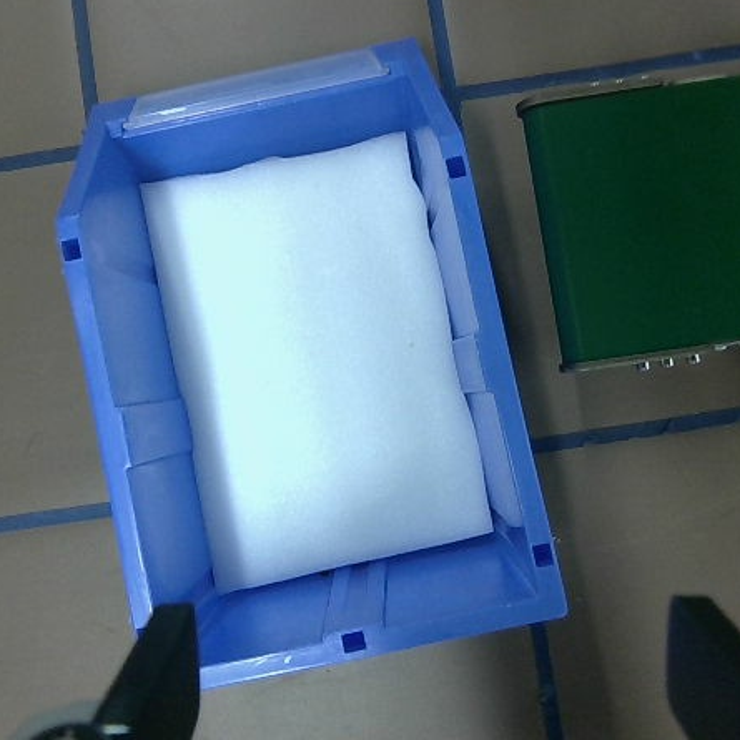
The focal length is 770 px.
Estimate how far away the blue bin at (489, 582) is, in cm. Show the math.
Actual size ≈ 32.9 cm
Edge pixels: (235, 78), (358, 657)
Size in the image = sqrt((358 - 235)^2 + (657 - 78)^2) = 592 px
Depth = focal length * actual size / size in the image = 770 * 32.9 / 592 = 42.8 cm
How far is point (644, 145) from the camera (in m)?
0.436
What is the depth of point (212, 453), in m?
0.466
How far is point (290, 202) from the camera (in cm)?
47.7
